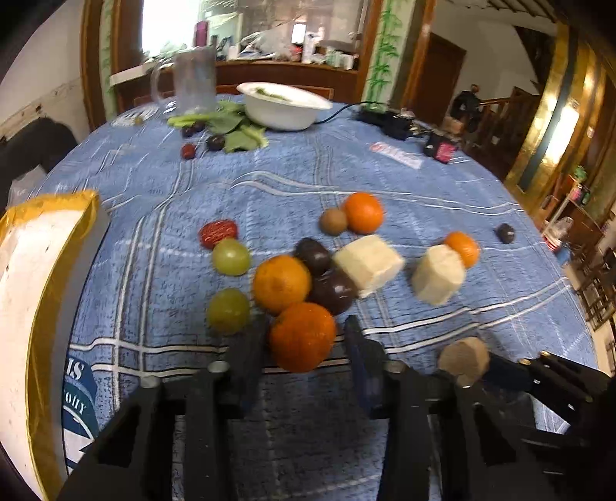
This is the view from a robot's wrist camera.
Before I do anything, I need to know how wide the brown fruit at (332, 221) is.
0.022 m

